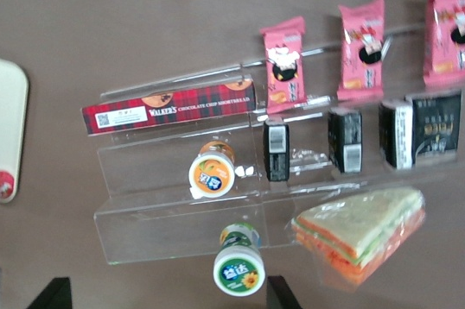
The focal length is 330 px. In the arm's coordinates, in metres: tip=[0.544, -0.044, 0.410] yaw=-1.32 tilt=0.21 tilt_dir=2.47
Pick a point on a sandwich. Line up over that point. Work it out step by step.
Sandwich: pixel (355, 231)
Spot straight below the gripper: (220, 157)
Offset right in the picture ≈ 0.139 m
Offset up in the picture ≈ -0.059 m
Picture right, in the arm's axes = (cos(yaw), sin(yaw)) = (cos(-1.32), sin(-1.32)) = (0.248, -0.969)
Picture up, in the arm's axes = (-sin(yaw), cos(yaw)) = (0.969, 0.248)
Move = offset right × picture right + offset up × picture up = 0.139 × (0.248, -0.969) + (-0.059) × (0.969, 0.248) = (-0.023, -0.149) m
Target = tip + move = (0.544, -0.044) + (-0.023, -0.149) = (0.521, -0.193) m
Distance to move = √((-0.023)² + (-0.149)²) = 0.151 m
Lined up before moving (within 0.02 m)? 0.151 ≥ 0.02, so no
